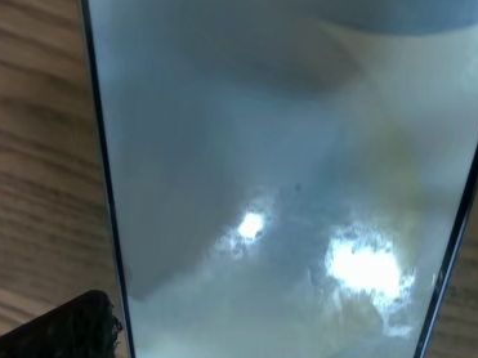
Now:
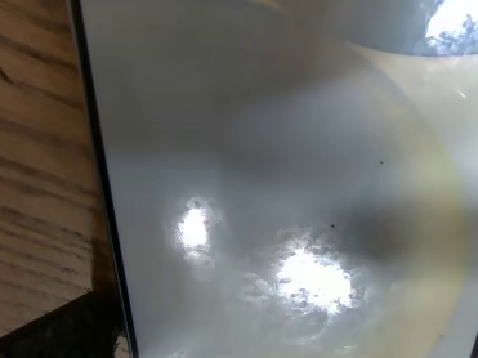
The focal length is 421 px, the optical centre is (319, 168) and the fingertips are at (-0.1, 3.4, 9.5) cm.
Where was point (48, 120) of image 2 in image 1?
[1, 84]
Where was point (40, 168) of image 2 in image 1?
[2, 127]
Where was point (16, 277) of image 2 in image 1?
out of view
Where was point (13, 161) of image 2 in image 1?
out of view
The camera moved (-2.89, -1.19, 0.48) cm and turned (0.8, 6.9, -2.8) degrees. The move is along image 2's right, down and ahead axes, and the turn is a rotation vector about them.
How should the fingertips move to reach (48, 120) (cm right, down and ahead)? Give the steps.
Same point in image 1: (1, 84)
Lens distortion: small
Corrected for the turn = (1, 84) rotated by (-0.8, -6.9, 2.8) degrees = (-81, 63)
Parallax in x = -81 − 48 = -129 px
Pixels from centre = -81 − 319 = -400 px
Depth = (focal length × move right − pixels from centre × move ahead) ÷ parallax = (421 × (-2.89) − (-400) × 0.48) ÷ (-129) = (-1216.69 − (-192)) ÷ (-129) = -1024.69 ÷ (-129) = 7.9 cm
Right of the camera = (x − centre x) × depth ÷ focal length = (48 − 319) × 7.9 ÷ 421 = -5.1 cm
Down from the camera = (y − centre y) × depth ÷ focal length = (120 − 168) × 7.9 ÷ 421 = -0.9 cm
From the fingertips = (right, down, depth) − fingertips = (-5.1, -0.9, 7.9) − (-0.1, 3.4, 9.5) = (-5.0, -4.3, -1.6) cm
Between the fingers? no
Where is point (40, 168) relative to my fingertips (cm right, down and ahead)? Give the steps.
Same point in image 1: (2, 127)
Lens distortion: small
Corrected for the turn = (2, 127) rotated by (-0.8, -6.9, 2.8) degrees = (-83, 110)
Parallax in x = -83 − 40 = -123 px
Pixels from centre = -83 − 319 = -402 px
Depth = (focal length × move right − pixels from centre × move ahead) ÷ parallax = (421 × (-2.89) − (-402) × 0.48) ÷ (-123) = (-1216.69 − (-192.96)) ÷ (-123) = -1023.73 ÷ (-123) = 8.3 cm
Right of the camera = (x − centre x) × depth ÷ focal length = (40 − 319) × 8.3 ÷ 421 = -5.5 cm
Down from the camera = (y − centre y) × depth ÷ focal length = (168 − 168) × 8.3 ÷ 421 = 0.0 cm
From the fingertips = (right, down, depth) − fingertips = (-5.5, 0.0, 8.3) − (-0.1, 3.4, 9.5) = (-5.4, -3.4, -1.2) cm
Between the fingers? no
